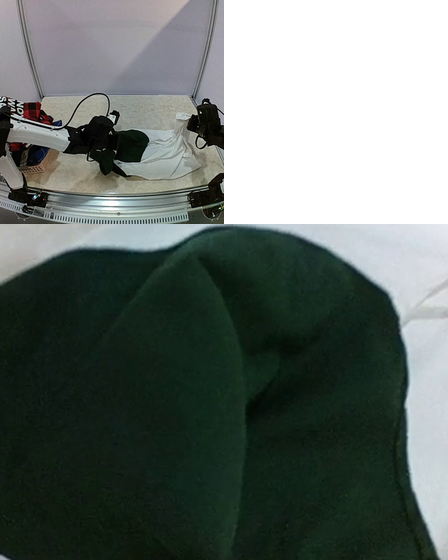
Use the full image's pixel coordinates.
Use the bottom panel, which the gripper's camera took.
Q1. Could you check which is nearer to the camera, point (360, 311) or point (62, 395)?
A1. point (62, 395)

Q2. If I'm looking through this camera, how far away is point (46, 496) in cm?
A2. 15.7 centimetres

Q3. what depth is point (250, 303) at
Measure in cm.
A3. 18.5 centimetres

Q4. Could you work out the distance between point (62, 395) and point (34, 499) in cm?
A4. 4.2 centimetres

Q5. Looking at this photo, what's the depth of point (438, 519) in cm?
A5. 19.7 centimetres

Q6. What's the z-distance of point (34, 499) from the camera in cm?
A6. 15.7 centimetres

